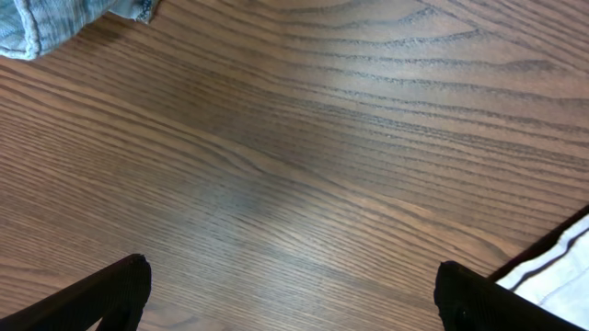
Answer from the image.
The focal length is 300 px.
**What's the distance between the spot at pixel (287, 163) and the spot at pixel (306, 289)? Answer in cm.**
It's about 11.0 centimeters.

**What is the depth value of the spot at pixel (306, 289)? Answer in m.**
Roughly 0.245 meters.

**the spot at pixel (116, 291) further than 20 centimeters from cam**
No

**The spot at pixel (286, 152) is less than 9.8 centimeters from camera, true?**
No

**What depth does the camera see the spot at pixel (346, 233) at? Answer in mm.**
The depth is 227 millimeters.

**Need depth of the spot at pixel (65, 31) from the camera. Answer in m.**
0.115 meters.

